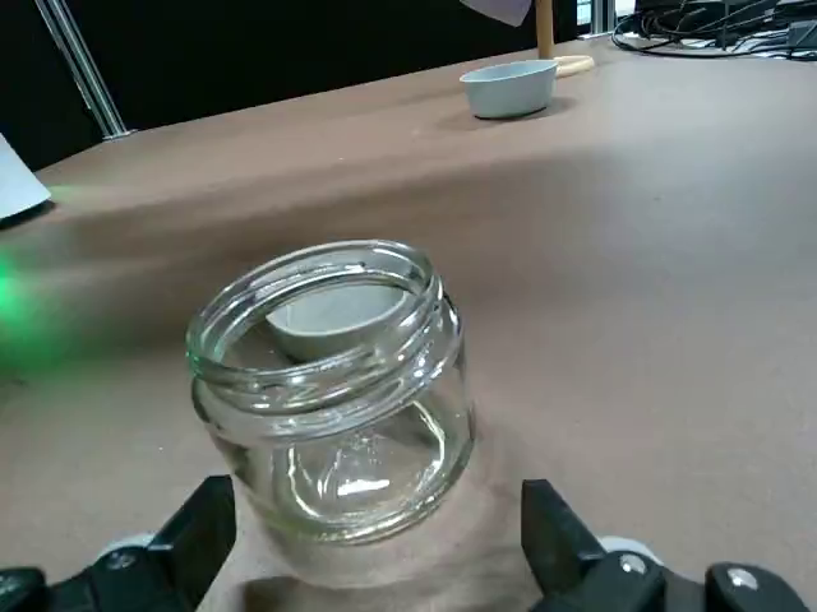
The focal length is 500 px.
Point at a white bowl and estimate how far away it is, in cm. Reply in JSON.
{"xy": [517, 88], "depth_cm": 56.9}
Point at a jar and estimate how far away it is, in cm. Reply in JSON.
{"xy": [364, 462], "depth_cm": 16.4}
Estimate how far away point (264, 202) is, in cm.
48.3
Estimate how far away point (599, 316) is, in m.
0.230
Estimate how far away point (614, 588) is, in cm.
8.7
